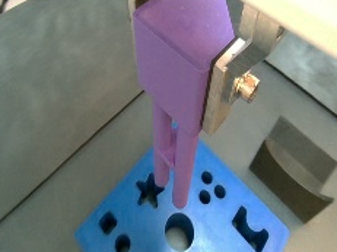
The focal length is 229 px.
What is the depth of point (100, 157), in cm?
44.0
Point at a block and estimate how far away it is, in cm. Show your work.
Position in the image: (295, 166)
Edge pixels: (275, 194), (317, 146)
Apparent size = √((317 - 275)² + (194 - 146)²) = 64 px
Physical size ≈ 12.0 cm
Depth = focal length × physical size / apparent size = 229 × 12.0 / 64 = 42.9 cm
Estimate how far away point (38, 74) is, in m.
0.397
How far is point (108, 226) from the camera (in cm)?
37.1
